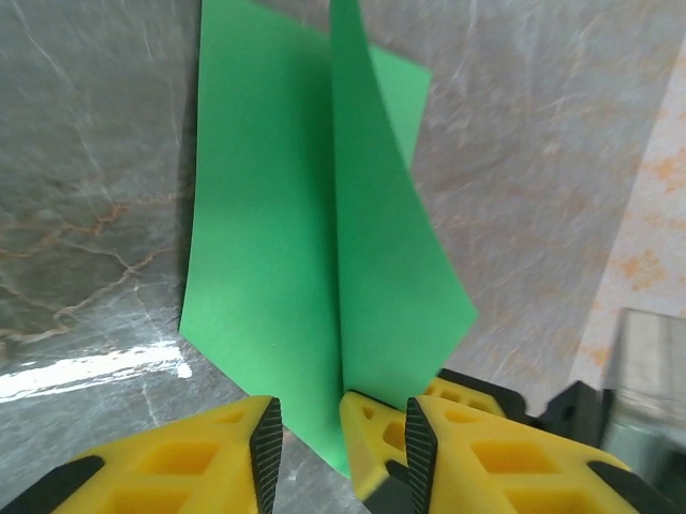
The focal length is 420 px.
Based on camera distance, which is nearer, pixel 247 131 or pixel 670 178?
pixel 247 131

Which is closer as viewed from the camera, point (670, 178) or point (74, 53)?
point (74, 53)

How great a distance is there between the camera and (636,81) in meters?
0.413

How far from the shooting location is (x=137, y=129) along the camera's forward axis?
0.099m

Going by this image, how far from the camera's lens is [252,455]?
0.068m

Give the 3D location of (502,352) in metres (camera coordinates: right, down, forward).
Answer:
(0.136, 0.079, 0.348)

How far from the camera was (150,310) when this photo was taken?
115 mm

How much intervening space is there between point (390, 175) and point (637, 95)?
1.494 ft

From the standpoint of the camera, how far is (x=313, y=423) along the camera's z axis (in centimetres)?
18.0

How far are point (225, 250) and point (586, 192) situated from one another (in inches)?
15.28

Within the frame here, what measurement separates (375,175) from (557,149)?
245mm

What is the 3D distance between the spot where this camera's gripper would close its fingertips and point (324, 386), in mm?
86

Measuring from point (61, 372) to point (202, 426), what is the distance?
0.052 metres

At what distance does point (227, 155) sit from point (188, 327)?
5.1 cm

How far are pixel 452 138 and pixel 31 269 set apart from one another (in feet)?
0.567

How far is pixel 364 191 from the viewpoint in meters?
0.125

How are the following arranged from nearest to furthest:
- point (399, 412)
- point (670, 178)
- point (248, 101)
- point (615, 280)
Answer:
point (248, 101), point (399, 412), point (670, 178), point (615, 280)

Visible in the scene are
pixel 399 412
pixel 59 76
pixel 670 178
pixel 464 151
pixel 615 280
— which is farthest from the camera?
pixel 615 280

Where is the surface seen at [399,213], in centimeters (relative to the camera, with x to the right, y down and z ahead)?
(1.8, -1.3, 12.1)

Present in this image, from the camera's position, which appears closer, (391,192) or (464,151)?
(391,192)

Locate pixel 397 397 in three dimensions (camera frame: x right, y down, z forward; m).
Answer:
(0.023, 0.054, 0.162)

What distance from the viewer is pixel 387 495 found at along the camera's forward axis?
0.499 feet

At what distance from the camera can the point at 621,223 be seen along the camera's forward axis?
55.9 centimetres

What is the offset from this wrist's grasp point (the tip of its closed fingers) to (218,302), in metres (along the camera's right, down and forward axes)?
(-0.038, -0.021, 0.035)

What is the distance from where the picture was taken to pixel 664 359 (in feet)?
0.355

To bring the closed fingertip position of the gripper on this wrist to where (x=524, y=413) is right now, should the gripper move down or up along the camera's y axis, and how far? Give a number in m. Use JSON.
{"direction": "down", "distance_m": 0.026}

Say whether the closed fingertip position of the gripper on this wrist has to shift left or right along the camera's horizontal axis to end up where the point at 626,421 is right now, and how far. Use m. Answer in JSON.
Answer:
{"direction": "right", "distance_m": 0.067}
